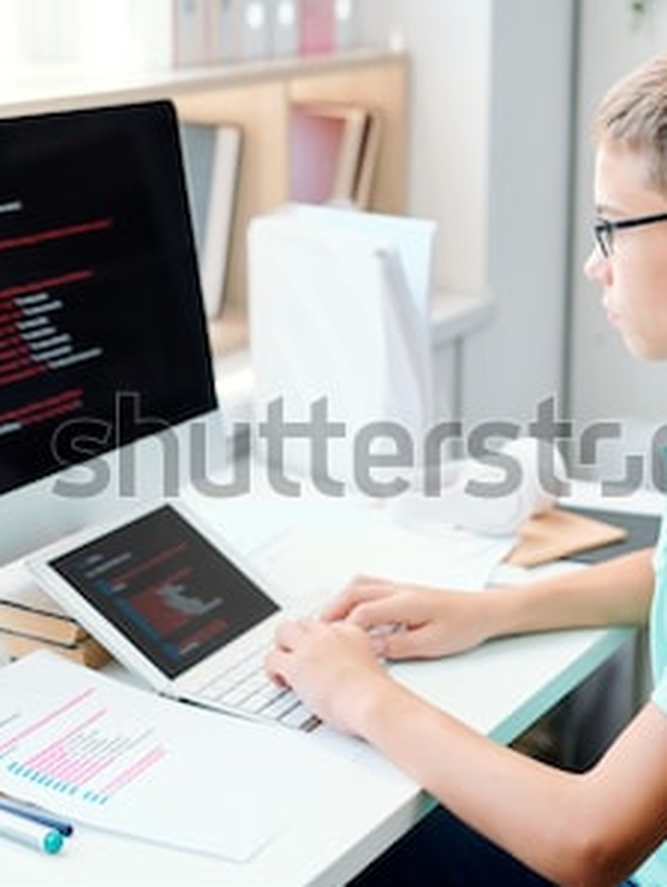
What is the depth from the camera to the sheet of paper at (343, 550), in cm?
178.2
